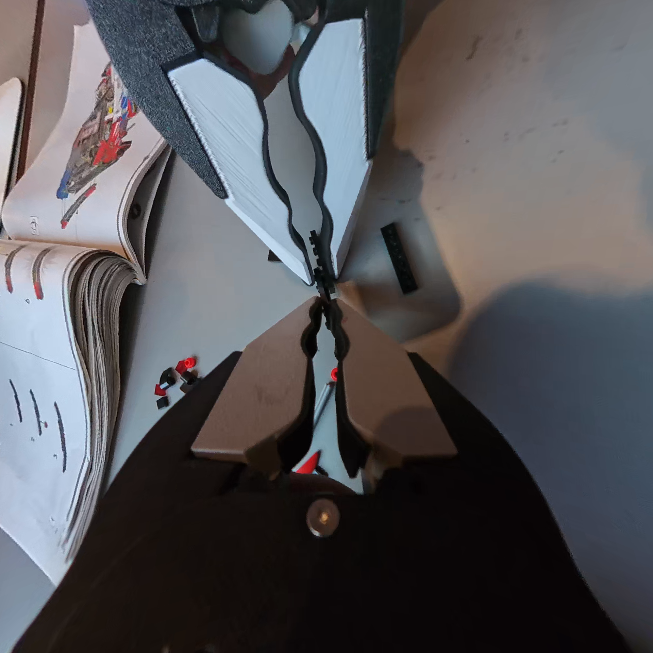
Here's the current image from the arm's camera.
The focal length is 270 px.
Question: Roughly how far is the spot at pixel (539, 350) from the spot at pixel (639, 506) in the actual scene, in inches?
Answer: 2.6 in.

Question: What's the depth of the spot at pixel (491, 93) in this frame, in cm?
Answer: 14.2 cm.

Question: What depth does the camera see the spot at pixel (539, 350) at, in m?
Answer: 0.124 m.

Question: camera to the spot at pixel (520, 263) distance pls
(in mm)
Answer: 131 mm.

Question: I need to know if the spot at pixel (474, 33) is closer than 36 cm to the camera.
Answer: Yep.

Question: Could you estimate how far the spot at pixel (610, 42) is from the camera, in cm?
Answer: 12.5 cm.

